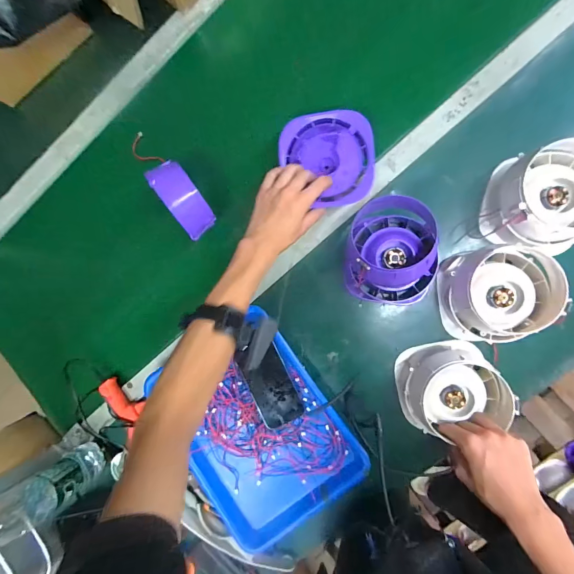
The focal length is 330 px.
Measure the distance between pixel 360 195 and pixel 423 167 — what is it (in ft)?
0.39

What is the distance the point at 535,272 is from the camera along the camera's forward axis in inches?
18.17

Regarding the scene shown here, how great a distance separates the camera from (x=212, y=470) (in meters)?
0.56

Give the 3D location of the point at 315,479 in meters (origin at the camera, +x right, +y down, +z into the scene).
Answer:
(0.047, 0.319, 0.548)

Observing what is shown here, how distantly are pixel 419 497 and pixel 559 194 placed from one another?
1070 mm

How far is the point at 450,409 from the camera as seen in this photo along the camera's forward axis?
472 mm

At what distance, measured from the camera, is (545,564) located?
13.15 inches

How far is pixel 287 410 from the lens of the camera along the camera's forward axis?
55.0cm

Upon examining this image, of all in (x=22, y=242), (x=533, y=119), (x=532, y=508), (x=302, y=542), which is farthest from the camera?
(x=22, y=242)

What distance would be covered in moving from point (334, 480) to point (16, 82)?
894mm

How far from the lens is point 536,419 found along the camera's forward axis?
1033 millimetres

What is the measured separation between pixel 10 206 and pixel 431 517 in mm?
1423

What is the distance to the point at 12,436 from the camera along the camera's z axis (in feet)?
2.59

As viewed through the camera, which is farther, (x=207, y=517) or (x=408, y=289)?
(x=207, y=517)

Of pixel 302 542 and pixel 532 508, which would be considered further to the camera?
pixel 302 542

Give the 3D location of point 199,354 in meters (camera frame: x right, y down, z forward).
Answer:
(-0.090, 0.070, 0.343)

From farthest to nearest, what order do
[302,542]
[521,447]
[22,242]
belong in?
[22,242]
[302,542]
[521,447]

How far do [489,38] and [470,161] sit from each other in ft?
1.61

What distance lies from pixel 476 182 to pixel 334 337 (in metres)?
0.33

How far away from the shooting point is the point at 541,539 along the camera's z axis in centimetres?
34.5

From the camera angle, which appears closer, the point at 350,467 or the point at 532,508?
the point at 532,508

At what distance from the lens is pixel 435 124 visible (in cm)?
52.1

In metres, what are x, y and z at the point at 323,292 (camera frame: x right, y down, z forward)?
(0.063, 0.009, 0.567)
